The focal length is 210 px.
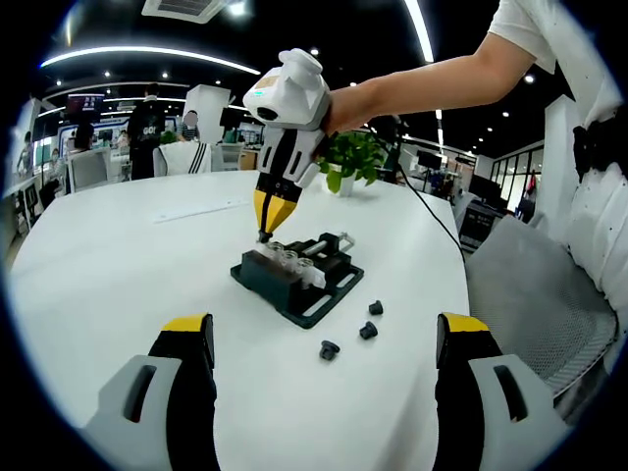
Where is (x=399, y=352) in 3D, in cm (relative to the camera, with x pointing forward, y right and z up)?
(17.6, 8.2, -13.1)

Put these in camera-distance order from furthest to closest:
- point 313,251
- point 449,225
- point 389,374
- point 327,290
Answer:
1. point 449,225
2. point 313,251
3. point 327,290
4. point 389,374

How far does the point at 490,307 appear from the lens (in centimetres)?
22.5

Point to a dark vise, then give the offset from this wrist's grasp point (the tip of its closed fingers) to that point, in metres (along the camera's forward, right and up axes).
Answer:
[295, 280], offset (0.088, -0.029, 0.005)

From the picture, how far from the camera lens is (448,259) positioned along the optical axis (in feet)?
1.384

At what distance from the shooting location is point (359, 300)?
255mm

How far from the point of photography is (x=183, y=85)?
395.1 cm

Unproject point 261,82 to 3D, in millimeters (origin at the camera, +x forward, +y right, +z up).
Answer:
(171, -62, 150)

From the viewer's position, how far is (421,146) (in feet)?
19.295

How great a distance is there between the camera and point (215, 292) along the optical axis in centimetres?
21.8

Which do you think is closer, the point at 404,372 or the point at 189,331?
the point at 189,331

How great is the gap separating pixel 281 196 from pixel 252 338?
0.155 m

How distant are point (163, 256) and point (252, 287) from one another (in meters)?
0.169

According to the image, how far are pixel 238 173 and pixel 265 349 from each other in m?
1.102

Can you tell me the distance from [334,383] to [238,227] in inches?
13.96

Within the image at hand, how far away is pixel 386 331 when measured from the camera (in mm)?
206

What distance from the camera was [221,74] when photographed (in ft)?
12.532

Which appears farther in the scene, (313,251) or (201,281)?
(313,251)
